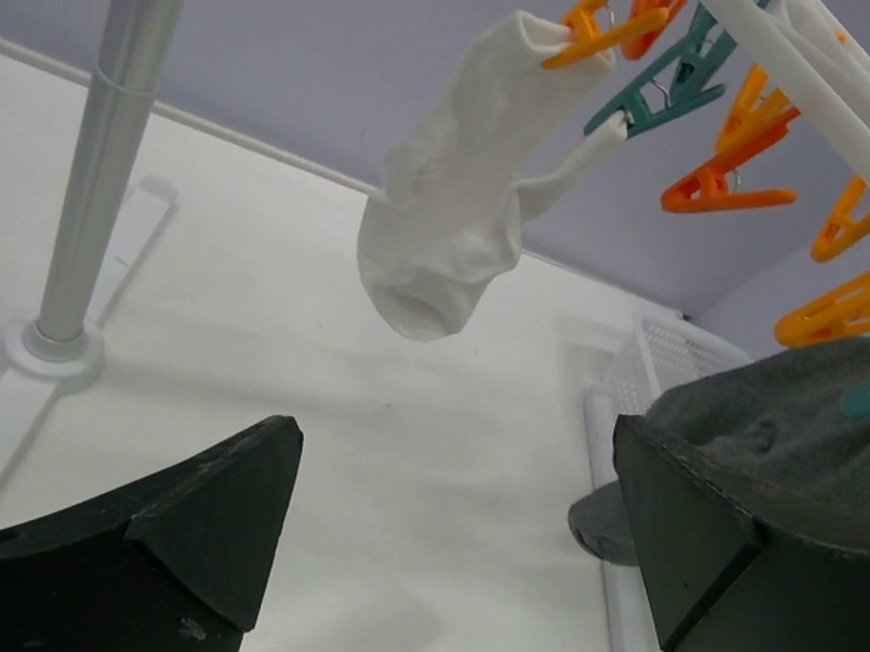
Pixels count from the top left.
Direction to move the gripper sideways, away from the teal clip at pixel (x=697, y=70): left.
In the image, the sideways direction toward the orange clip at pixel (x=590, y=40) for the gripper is right.
